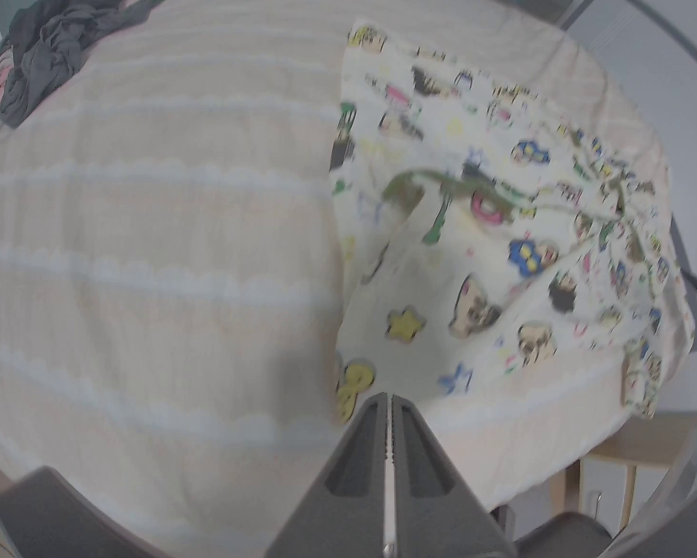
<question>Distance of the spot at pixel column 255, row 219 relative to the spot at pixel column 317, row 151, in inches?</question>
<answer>2.8 inches or so.</answer>
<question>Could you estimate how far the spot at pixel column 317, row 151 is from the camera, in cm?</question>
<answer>Estimated at 17.7 centimetres.</answer>
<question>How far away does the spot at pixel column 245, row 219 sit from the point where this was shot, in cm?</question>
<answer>15.5 centimetres, roughly.</answer>
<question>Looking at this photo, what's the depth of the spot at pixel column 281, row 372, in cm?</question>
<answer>Its depth is about 13.5 centimetres.</answer>
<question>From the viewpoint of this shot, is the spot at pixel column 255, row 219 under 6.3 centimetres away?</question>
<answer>no</answer>
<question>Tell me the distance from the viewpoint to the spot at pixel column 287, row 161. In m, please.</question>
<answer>The camera is 0.171 metres from the spot at pixel column 287, row 161.</answer>
